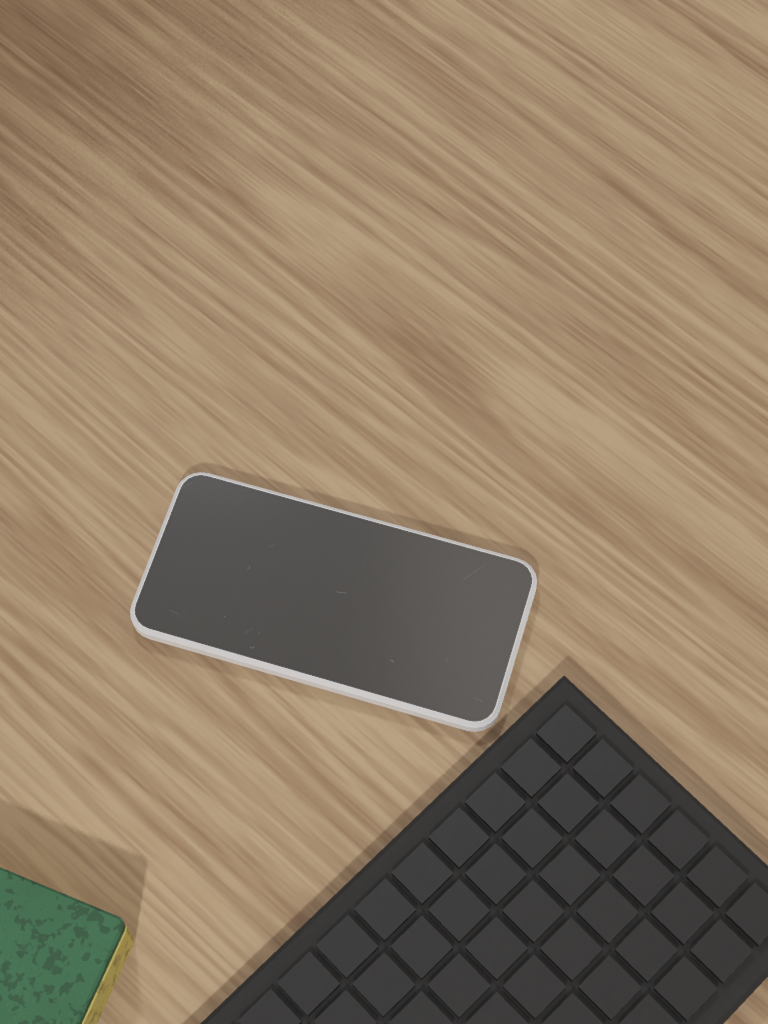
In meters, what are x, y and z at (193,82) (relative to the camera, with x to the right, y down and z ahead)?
(-0.086, -0.194, 0.868)

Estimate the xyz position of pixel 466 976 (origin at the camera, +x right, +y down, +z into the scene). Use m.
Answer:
(0.029, 0.166, 0.687)

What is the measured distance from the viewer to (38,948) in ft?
2.231

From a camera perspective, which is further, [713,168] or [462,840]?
[713,168]

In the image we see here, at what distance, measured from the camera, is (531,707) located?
73.2 cm

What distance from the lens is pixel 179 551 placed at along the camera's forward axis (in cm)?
76.6

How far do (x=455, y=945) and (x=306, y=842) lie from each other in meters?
0.071

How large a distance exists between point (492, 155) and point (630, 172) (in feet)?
0.200

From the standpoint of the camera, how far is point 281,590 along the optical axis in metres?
0.758

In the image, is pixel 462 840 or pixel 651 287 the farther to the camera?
pixel 651 287

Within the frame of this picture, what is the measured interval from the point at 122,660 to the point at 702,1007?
0.256 metres

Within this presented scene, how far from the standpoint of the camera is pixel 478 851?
0.708 meters

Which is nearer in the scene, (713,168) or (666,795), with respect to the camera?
(666,795)

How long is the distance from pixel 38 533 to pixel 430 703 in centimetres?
17.5

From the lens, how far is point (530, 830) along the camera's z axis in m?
0.708

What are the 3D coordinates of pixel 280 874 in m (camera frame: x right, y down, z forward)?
(-0.039, 0.136, 0.720)

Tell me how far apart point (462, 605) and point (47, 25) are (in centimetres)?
34.4

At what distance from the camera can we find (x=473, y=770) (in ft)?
2.365

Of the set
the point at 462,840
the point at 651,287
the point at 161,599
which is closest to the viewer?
the point at 462,840

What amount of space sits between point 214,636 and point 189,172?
0.729 feet

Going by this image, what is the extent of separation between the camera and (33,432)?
2.617ft

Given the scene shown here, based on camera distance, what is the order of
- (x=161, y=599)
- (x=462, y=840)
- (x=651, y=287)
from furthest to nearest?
(x=651, y=287), (x=161, y=599), (x=462, y=840)

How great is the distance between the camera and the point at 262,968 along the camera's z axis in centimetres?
69.3
